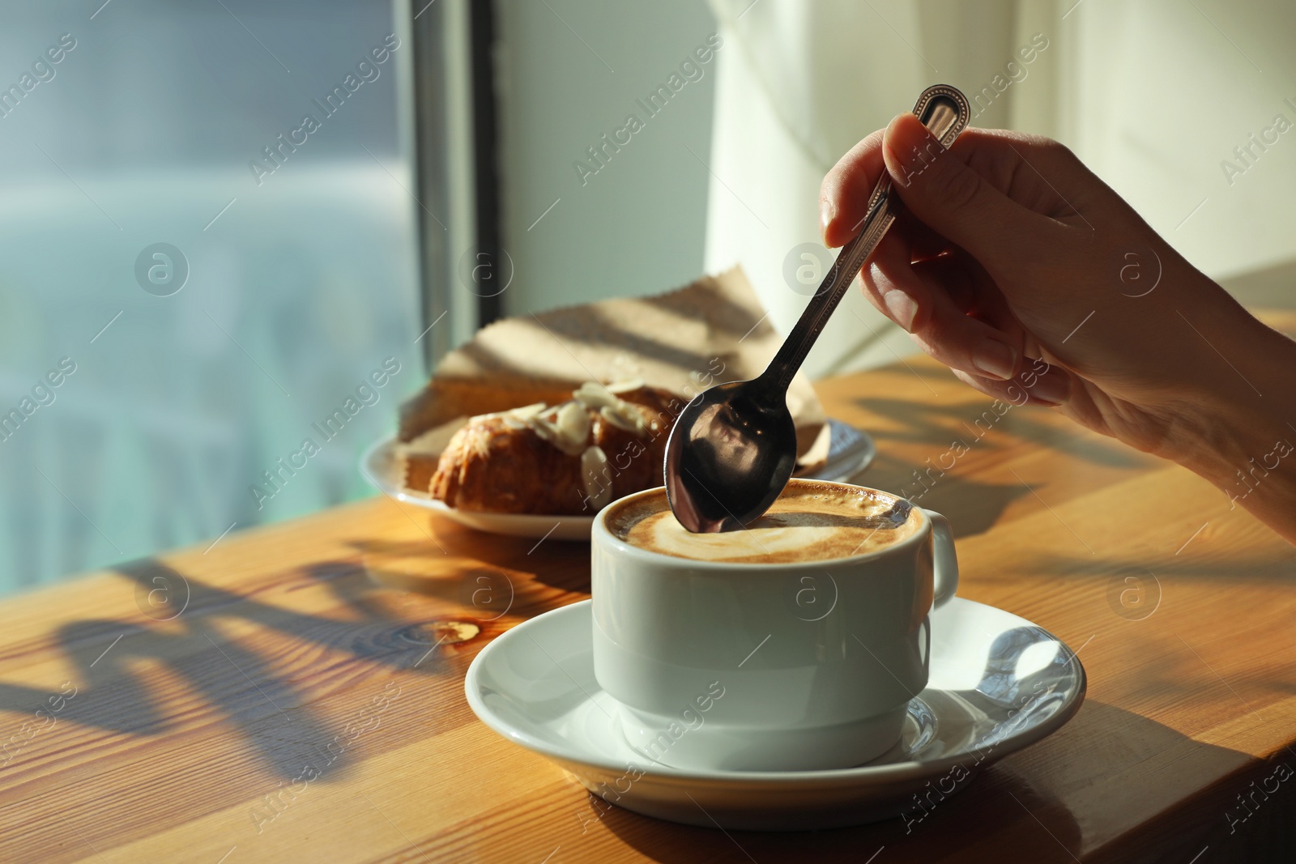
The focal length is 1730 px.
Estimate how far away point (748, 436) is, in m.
0.460
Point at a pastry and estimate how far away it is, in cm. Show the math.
Position in the image: (556, 453)
Edge pixels: (408, 485), (673, 423)
Apparent size = sqrt((673 - 408)^2 + (485 - 423)^2) = 272 px
Actual size ≈ 9.1 cm
Distance from the camera = focal length * actual size / apparent size = 1730 * 9.1 / 272 = 57.9 cm
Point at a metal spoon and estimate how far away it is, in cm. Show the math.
Position in the image: (755, 410)
Edge pixels: (688, 527), (952, 88)
Apparent size = sqrt((952 - 688)^2 + (527 - 88)^2) = 512 px
Actual size ≈ 13.6 cm
Distance from the camera = focal length * actual size / apparent size = 1730 * 13.6 / 512 = 46.0 cm
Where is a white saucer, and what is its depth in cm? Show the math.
Position in the image: (936, 742)
Edge pixels: (490, 727), (1071, 717)
Apparent size = sqrt((1071 - 490)^2 + (727 - 717)^2) = 581 px
Actual size ≈ 13.7 cm
Distance from the camera = focal length * actual size / apparent size = 1730 * 13.7 / 581 = 40.8 cm
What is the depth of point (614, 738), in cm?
41.3
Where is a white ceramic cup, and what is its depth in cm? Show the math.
Position in the image: (768, 648)
Edge pixels: (594, 661), (928, 637)
Apparent size = sqrt((928 - 594)^2 + (661 - 637)^2) = 335 px
Actual size ≈ 7.5 cm
Distance from the camera = focal length * actual size / apparent size = 1730 * 7.5 / 335 = 38.7 cm
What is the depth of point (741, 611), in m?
0.382
